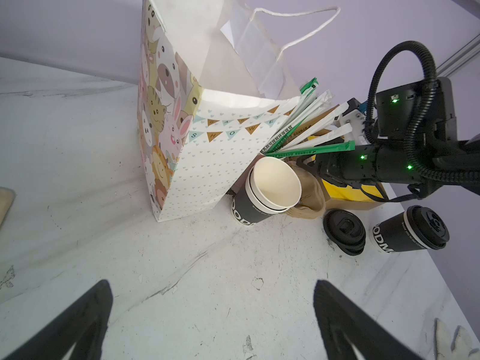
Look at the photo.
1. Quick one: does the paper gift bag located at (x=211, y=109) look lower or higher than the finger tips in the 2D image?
higher
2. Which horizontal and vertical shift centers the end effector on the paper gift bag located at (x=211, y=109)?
left 0 cm; up 6 cm
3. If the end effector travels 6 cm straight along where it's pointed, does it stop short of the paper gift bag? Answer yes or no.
yes
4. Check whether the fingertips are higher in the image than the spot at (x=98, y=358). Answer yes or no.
yes
